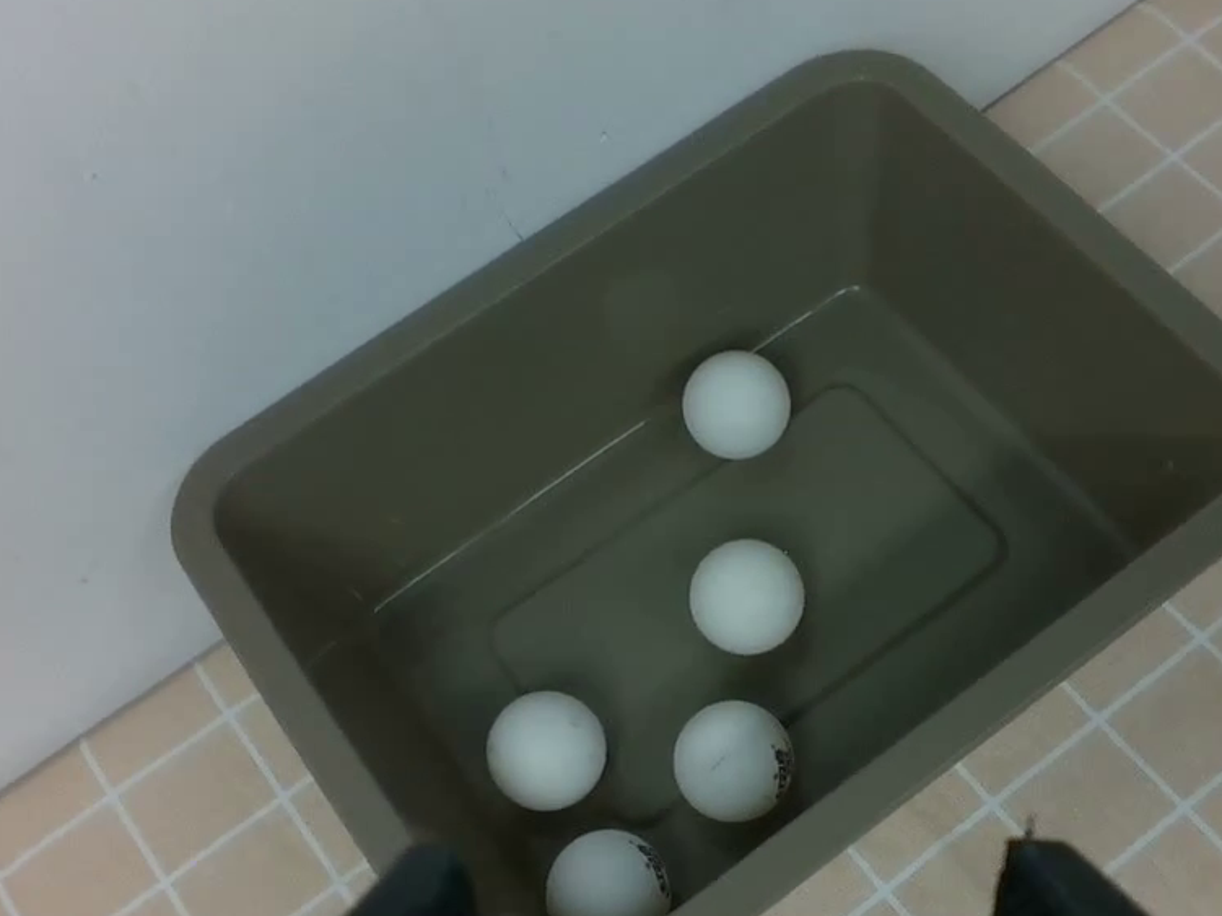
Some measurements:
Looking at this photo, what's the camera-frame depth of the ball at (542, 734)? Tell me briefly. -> Depth: 47.7 cm.
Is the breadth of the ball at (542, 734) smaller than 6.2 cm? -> yep
